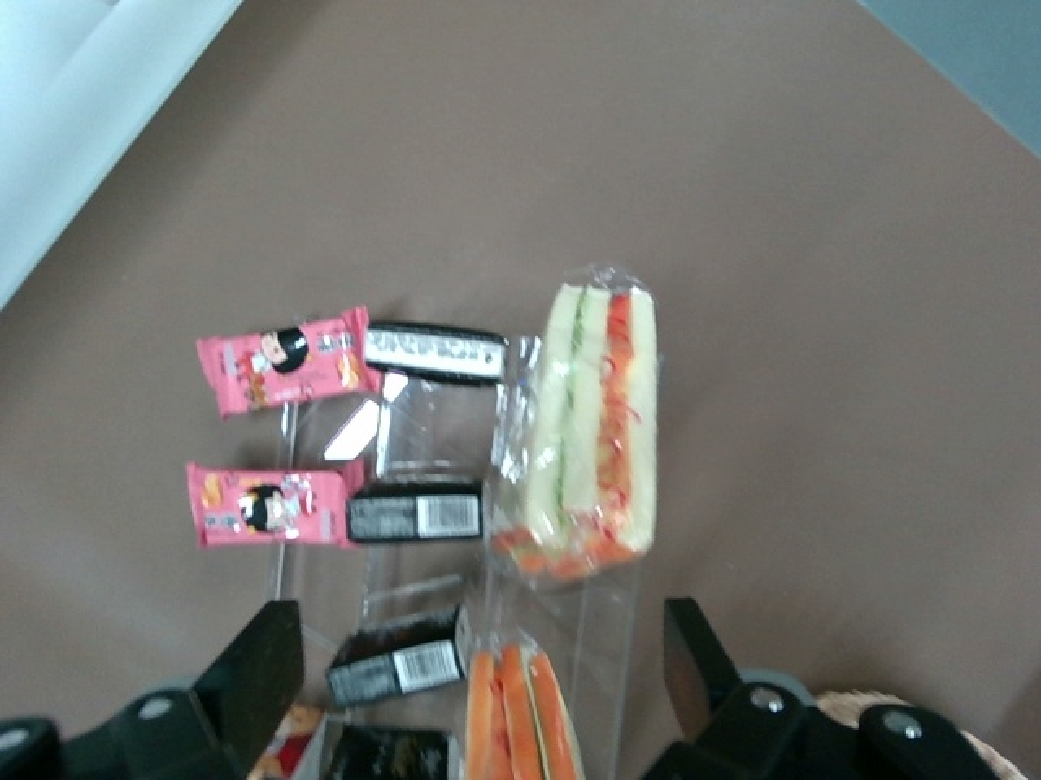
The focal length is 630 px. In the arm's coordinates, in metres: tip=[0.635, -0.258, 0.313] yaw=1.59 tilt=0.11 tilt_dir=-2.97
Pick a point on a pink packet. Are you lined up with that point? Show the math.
Pink packet: at (265, 369)
Going straight down, the gripper lands at: (508, 520)
Error right in the image ~ -0.167 m
Error up in the image ~ 0.065 m
Image right, in the arm's axes = (cos(yaw), sin(yaw)) = (cos(1.59), sin(1.59)) = (-0.019, 1.000)
Image up, in the arm's axes = (-sin(yaw), cos(yaw)) = (-1.000, -0.019)
Move = error right * image right + error up * image up = -0.167 * (-0.019, 1.000) + 0.065 * (-1.000, -0.019) = (-0.062, -0.168) m
Goal = tip + move = (0.635, -0.258) + (-0.062, -0.168) = (0.573, -0.426) m
Distance to move = sqrt((-0.062)**2 + (-0.168)**2) = 0.179 m
Lined up (within 0.02 m)? 0.179 >= 0.02, so no
